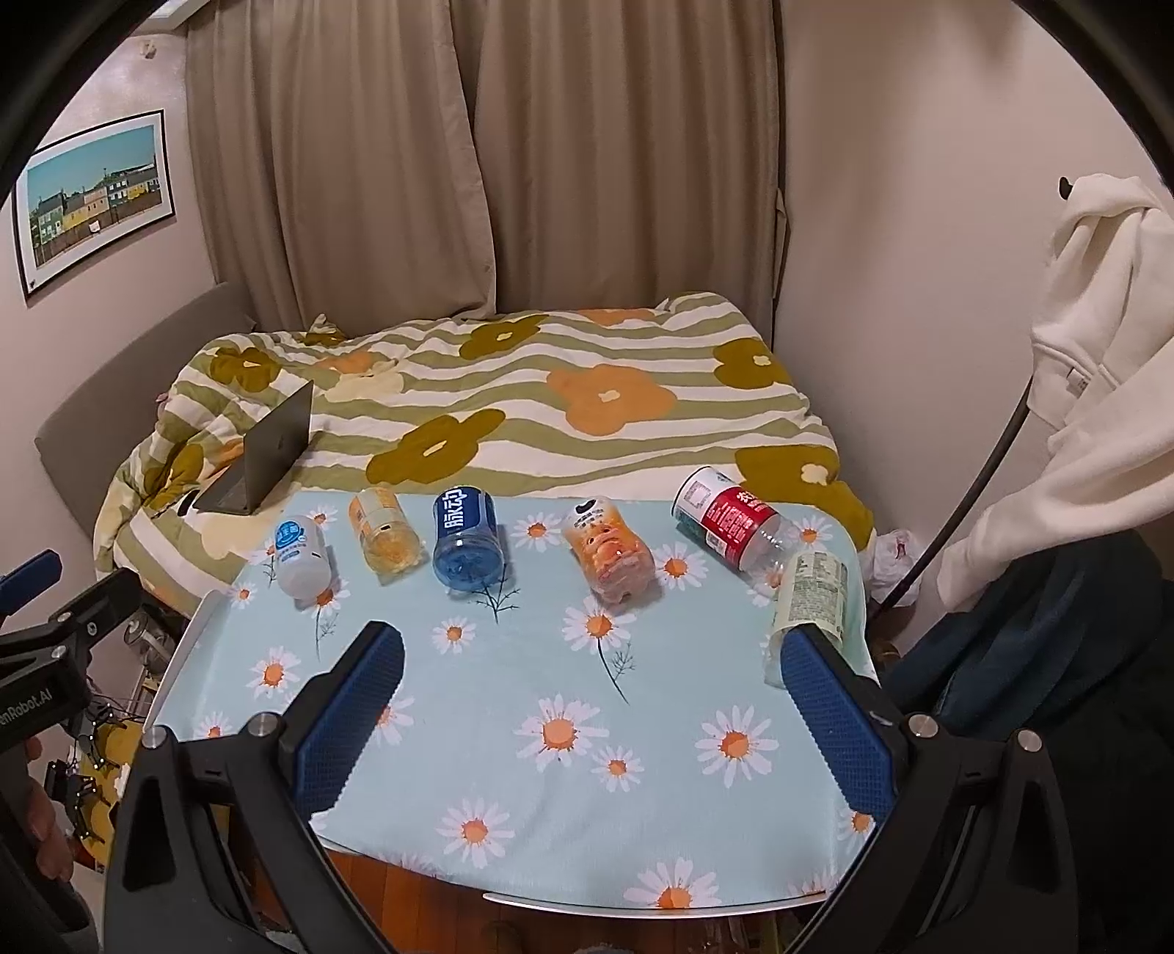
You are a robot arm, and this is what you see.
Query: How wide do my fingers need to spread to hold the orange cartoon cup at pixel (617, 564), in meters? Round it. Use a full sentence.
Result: The real-world width of the orange cartoon cup at pixel (617, 564) is close to 0.05 m.
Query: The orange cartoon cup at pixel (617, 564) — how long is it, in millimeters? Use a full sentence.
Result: The overall length of the orange cartoon cup at pixel (617, 564) works out to 96 mm.
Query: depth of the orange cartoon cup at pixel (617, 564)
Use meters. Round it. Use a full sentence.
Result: From the viewpoint of this photo, the orange cartoon cup at pixel (617, 564) is 0.37 m away.
